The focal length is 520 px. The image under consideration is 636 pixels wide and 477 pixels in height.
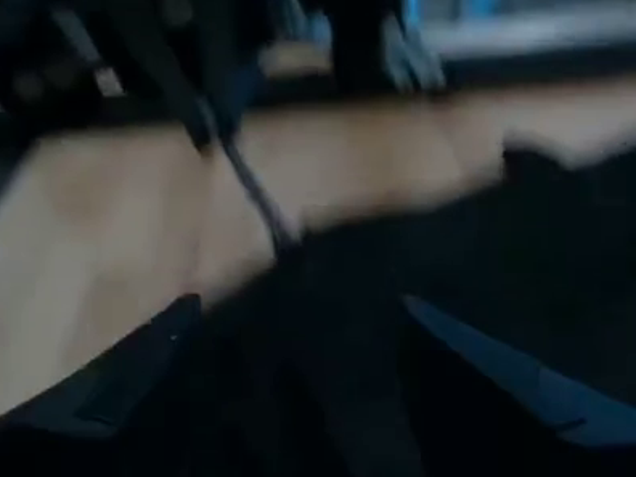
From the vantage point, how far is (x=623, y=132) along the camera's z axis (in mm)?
539

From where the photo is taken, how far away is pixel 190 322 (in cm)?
9.1

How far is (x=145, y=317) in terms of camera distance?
0.354 metres

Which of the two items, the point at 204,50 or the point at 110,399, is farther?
the point at 204,50

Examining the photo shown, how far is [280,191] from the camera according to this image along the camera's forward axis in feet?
1.515

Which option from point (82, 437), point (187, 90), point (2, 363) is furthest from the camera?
point (2, 363)

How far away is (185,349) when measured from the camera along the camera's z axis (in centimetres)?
8.4

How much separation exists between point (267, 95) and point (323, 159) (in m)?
0.142

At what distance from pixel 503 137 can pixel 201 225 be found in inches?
12.16

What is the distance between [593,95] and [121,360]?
629mm

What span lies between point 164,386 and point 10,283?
0.379 metres

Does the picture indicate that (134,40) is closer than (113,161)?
Yes

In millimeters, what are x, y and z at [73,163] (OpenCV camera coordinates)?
(-252, -78, 511)

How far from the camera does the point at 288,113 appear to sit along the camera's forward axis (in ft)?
1.886

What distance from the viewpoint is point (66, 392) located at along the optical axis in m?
0.062

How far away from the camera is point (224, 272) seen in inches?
15.19

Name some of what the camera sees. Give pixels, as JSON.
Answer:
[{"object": "thin cord", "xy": [254, 195]}]

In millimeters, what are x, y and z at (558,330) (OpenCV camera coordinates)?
(127, 49, 301)
